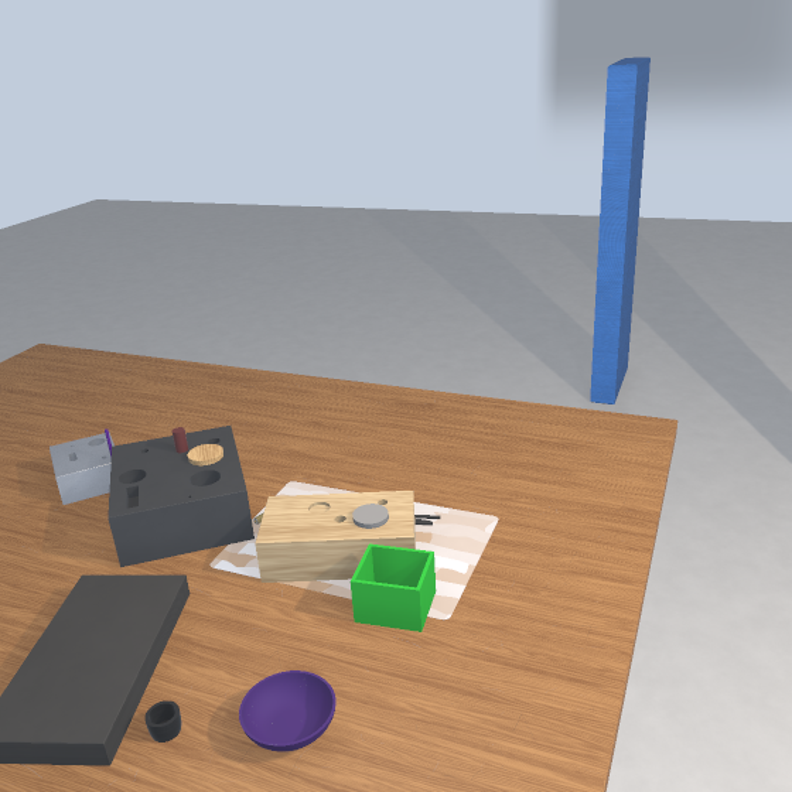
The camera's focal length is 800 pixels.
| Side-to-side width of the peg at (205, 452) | 5cm |
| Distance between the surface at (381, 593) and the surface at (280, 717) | 17cm |
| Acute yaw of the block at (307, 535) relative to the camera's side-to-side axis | 1 degree |
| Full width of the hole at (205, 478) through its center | 4cm |
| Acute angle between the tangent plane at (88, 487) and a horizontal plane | 90 degrees |
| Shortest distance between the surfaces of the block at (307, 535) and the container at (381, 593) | 1cm |
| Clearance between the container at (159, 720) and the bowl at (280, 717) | 6cm |
